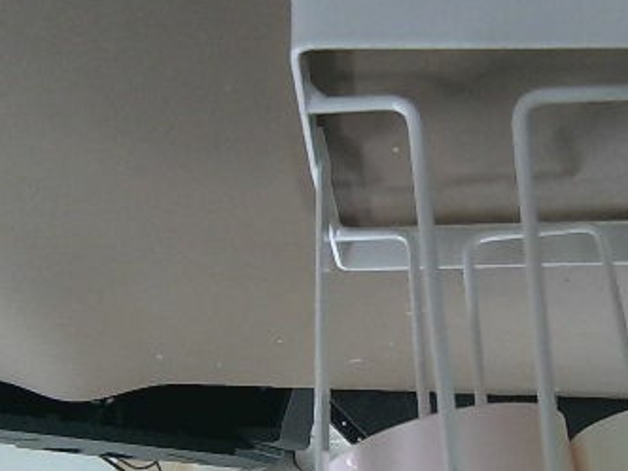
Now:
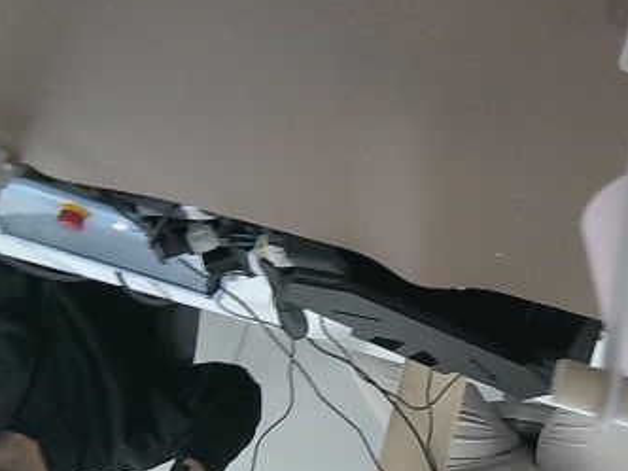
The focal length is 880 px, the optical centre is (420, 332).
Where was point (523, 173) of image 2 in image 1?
[144, 292]
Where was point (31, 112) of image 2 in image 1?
out of view
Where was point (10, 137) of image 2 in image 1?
out of view
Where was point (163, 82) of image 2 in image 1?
out of view
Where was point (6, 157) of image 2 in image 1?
out of view
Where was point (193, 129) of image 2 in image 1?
out of view
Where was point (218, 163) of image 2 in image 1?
out of view
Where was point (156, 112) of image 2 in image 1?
out of view
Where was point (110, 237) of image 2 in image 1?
out of view
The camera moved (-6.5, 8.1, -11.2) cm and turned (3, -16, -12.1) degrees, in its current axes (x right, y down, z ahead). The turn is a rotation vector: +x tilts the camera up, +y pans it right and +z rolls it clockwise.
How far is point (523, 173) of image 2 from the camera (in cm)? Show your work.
In image 1: (144, 292)
Lens distortion: small
Corrected for the turn = (144, 292) rotated by (-3, 16, 12.1) degrees = (406, 310)
Parallax in y = 310 - 173 = 137 px
Pixels from centre = 310 - 332 = -22 px
Depth = (focal length · move down - pixels from centre · move ahead) / parallax = (880 · 8.1 - (-22) · (-11.2)) / 137 = (7128 - 246.4) / 137 = 6881.6 / 137 = 50.2 cm
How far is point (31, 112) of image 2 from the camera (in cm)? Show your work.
In image 1: out of view, so can't triangulate
Depth by eye ≈ 57.5 cm
